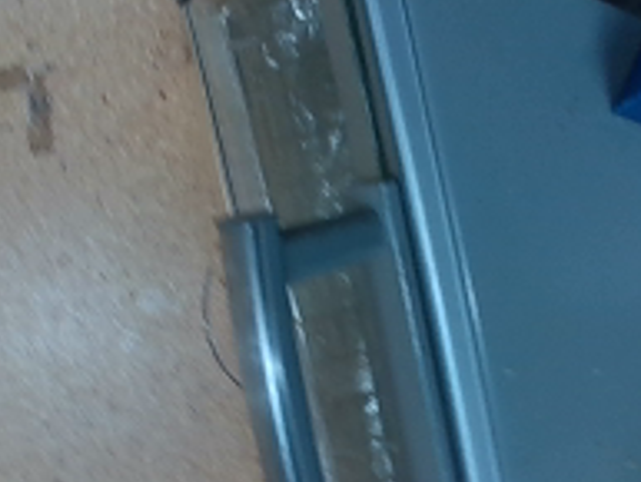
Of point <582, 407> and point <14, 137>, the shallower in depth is point <582, 407>.
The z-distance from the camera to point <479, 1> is 11 inches.
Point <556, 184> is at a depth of 11 inches.
